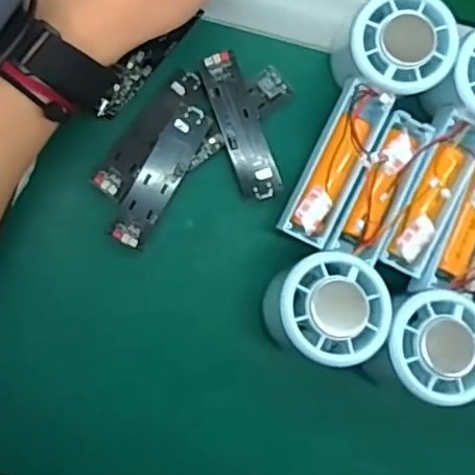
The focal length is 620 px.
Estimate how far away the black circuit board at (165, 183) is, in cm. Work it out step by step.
Opposite edges: (201, 108), (119, 242)
True span ≈ 9.5 cm
Apparent span = √((201 - 119)² + (242 - 108)²) = 157 px
Distance from the camera = focal length · true span / apparent span = 620 · 9.5 / 157 = 37.5 cm
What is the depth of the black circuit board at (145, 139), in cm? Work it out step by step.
Opposite edges: (193, 72), (101, 192)
True span ≈ 9.3 cm
Apparent span = √((193 - 101)² + (192 - 72)²) = 151 px
Distance from the camera = focal length · true span / apparent span = 620 · 9.3 / 151 = 38.2 cm
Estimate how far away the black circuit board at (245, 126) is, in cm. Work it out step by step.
Opposite edges: (213, 53), (265, 200)
True span ≈ 9.6 cm
Apparent span = √((265 - 213)² + (200 - 53)²) = 156 px
Distance from the camera = focal length · true span / apparent span = 620 · 9.6 / 156 = 38.2 cm
